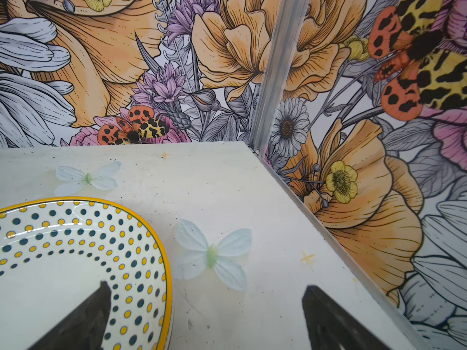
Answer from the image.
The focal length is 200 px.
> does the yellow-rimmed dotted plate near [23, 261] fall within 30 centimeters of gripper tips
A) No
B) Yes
B
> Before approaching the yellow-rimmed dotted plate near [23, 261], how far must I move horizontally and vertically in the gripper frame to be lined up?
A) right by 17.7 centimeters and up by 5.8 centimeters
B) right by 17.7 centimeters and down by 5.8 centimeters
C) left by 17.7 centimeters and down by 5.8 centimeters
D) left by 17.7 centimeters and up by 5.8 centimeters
C
